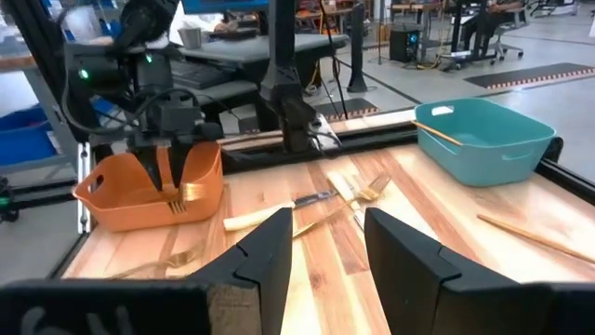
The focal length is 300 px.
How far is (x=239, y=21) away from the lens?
4.867 feet

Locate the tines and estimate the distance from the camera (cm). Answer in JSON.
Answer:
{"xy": [189, 194], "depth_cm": 42.9}

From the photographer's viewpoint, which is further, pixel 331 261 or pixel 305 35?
pixel 305 35

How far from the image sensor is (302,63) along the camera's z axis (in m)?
1.10

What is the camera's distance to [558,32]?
522.6 cm

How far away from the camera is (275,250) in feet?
0.24

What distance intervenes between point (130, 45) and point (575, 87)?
429.5cm

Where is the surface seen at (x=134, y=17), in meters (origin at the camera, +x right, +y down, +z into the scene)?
(-0.225, -0.201, 0.396)

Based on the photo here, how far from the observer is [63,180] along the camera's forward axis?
62.7cm

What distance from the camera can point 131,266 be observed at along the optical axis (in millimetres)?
403

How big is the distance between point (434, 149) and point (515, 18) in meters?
4.88

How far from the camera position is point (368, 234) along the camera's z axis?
0.10 m

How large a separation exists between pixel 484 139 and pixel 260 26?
1203 mm

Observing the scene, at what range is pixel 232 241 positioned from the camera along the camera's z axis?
1.401ft

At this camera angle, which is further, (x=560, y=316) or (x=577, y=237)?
(x=577, y=237)

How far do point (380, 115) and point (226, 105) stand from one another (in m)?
0.45

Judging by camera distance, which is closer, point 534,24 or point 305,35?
point 305,35

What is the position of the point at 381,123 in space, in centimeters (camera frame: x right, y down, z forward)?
(18.2, -10.6, 70.8)
